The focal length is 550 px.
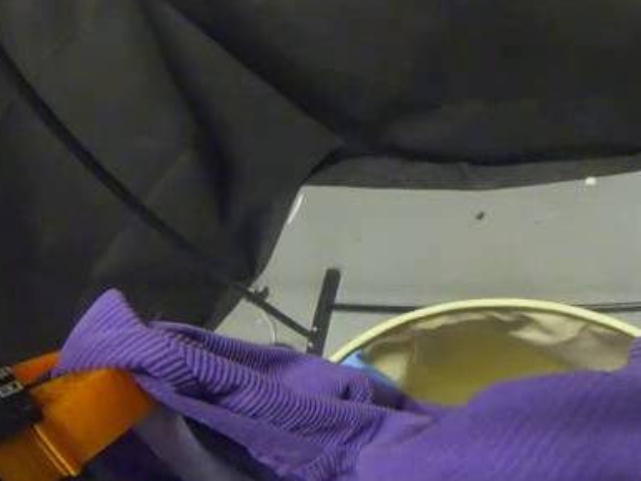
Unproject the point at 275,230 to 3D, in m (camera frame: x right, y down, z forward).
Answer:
(-0.106, -0.023, 1.241)

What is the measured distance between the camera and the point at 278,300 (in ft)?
3.687

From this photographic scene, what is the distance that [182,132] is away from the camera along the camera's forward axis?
3.587 ft

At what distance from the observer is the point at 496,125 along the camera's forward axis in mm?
954

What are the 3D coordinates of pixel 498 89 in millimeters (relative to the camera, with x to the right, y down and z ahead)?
(316, -318, 905)

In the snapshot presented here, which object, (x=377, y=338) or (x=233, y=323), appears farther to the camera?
(x=233, y=323)

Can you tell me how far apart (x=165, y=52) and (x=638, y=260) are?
1.021m

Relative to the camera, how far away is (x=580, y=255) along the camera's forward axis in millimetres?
810

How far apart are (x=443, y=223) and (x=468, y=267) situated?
126 millimetres

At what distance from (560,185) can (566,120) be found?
5.53 inches

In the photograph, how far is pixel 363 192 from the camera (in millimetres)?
1167

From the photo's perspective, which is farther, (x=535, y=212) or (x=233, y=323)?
(x=233, y=323)

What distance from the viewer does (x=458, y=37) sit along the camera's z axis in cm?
86.0

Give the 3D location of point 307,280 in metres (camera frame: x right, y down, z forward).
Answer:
(-0.030, 0.091, 1.110)

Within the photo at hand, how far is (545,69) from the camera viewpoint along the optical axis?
83.3cm

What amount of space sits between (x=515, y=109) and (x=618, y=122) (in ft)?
0.652

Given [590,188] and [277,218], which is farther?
[277,218]

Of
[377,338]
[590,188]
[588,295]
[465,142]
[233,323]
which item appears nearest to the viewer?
[377,338]

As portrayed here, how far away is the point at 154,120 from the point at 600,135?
0.893m

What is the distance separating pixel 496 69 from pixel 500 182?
0.823ft

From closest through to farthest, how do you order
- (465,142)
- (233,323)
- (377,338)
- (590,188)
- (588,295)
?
(377,338), (588,295), (590,188), (465,142), (233,323)

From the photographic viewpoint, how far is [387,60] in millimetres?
958

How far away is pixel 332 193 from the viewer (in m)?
1.218
